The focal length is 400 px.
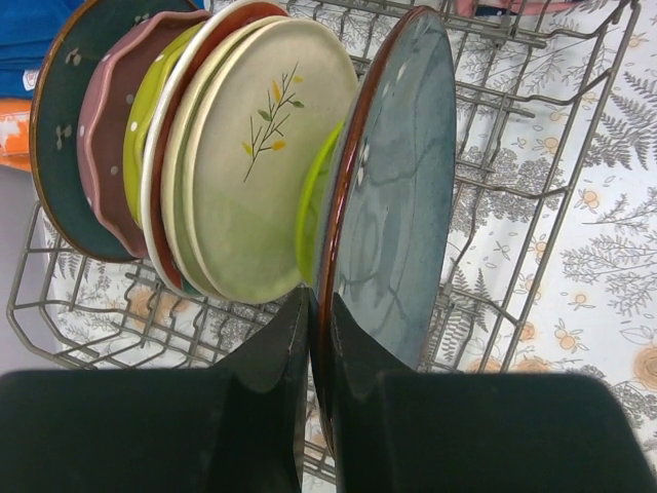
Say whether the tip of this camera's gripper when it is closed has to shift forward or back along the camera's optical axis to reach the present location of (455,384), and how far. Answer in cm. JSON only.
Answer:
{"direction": "back", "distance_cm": 11.6}

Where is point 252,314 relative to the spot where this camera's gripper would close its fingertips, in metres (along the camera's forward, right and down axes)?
(0.276, -0.071, 0.050)

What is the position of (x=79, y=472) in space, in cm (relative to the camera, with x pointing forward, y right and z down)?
(2.9, -1.8, 1.6)

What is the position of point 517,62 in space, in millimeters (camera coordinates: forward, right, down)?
(369, 183, -174)

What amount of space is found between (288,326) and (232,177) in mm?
173

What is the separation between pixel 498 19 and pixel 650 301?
291mm

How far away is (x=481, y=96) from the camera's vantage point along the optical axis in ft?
1.231

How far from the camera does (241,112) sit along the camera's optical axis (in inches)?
9.74

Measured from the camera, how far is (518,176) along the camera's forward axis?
1.226ft

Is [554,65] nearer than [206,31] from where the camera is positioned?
No

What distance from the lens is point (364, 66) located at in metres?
0.394

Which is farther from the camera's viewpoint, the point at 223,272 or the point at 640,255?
the point at 640,255

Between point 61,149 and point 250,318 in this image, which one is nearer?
point 61,149

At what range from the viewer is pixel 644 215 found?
0.354 metres

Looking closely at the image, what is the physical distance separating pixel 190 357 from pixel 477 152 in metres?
0.362

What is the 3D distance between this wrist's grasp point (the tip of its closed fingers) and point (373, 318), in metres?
0.065

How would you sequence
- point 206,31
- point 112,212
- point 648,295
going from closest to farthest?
1. point 206,31
2. point 112,212
3. point 648,295

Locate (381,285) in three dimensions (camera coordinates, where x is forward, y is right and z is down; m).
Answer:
(0.213, 0.032, 0.018)

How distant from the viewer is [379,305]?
21.2 cm

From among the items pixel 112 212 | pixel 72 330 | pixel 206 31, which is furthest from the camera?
pixel 72 330

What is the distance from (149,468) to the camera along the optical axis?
29 mm

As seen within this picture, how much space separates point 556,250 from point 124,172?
364 millimetres

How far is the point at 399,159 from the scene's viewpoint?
0.204 meters

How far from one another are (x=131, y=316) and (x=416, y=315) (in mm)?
328

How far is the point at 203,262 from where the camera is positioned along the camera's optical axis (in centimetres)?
25.1

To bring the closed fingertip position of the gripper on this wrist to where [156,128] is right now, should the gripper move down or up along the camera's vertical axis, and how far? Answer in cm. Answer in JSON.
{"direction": "up", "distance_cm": 7.9}

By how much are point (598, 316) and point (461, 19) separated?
302 millimetres
